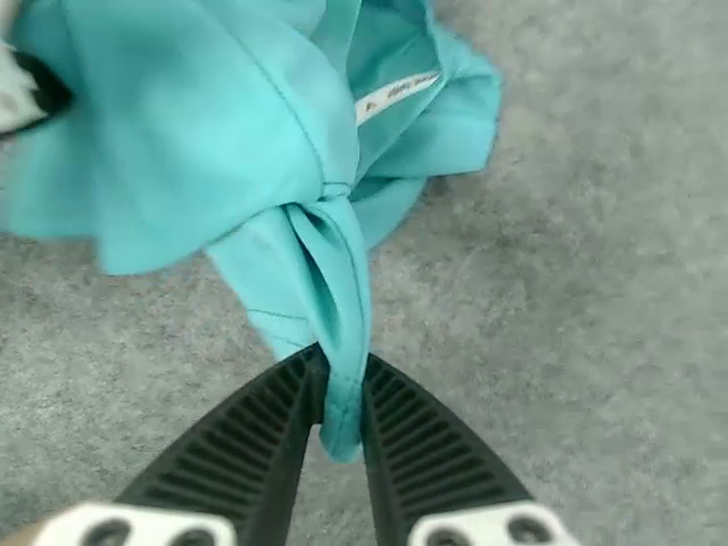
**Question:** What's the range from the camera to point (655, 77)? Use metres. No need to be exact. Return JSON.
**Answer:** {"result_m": 0.29}

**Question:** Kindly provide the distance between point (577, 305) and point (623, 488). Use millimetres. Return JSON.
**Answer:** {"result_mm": 128}

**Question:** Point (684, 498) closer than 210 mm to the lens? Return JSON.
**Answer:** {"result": false}

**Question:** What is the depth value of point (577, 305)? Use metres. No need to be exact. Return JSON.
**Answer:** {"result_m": 0.31}

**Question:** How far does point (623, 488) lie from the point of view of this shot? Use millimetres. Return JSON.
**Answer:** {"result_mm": 331}

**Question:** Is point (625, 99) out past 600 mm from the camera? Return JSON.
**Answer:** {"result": false}

